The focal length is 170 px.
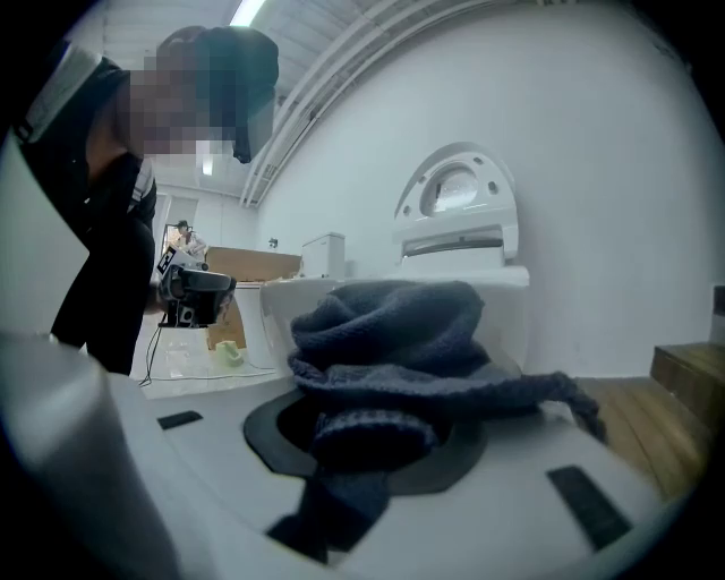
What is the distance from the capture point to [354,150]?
111.9cm

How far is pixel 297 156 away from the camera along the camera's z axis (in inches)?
77.64

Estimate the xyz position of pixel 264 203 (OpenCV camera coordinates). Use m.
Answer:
(-2.195, -1.766, 3.052)

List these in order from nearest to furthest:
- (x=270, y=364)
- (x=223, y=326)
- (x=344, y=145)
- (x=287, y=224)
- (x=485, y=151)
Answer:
(x=485, y=151) < (x=270, y=364) < (x=223, y=326) < (x=344, y=145) < (x=287, y=224)

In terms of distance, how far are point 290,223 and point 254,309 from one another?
5.047 feet

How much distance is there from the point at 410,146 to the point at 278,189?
2546 mm

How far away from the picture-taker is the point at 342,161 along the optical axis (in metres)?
1.22

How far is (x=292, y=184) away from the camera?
196.2 cm

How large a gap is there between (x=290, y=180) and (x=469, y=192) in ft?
7.92

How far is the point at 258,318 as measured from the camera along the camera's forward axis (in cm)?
69.1

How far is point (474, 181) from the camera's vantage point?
48.9cm

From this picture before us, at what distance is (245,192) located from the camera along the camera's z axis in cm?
294.3

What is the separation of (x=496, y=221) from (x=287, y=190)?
2572 millimetres

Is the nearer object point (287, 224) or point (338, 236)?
point (338, 236)

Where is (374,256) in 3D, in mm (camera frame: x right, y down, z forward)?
(30, -171, 939)

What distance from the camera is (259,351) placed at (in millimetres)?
708

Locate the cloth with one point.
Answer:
[391,340]

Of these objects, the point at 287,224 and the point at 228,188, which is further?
the point at 228,188
